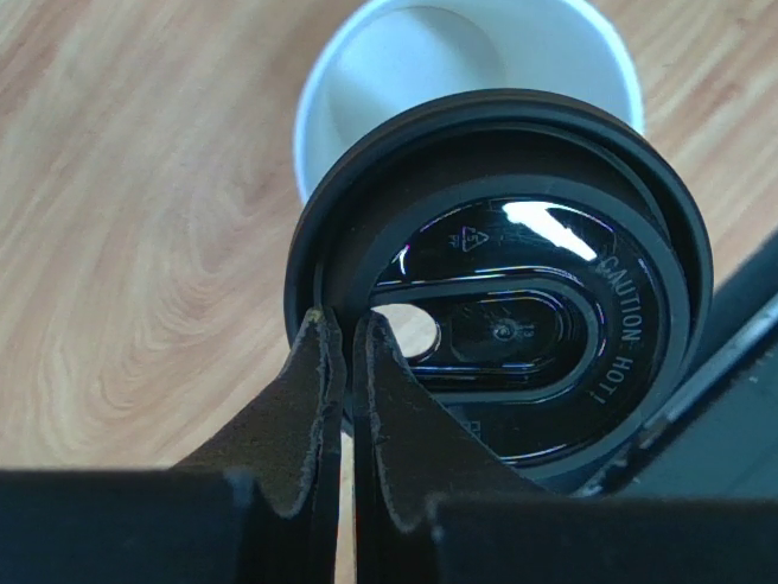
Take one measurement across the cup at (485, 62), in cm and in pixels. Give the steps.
Actual span ~ 7.9 cm
Edge pixels: (299, 100), (619, 35)
Span in the image = sqrt((619 - 299)**2 + (100 - 35)**2) = 327 px
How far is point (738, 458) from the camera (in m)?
0.343
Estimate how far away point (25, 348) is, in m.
0.303
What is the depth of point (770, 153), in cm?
29.9
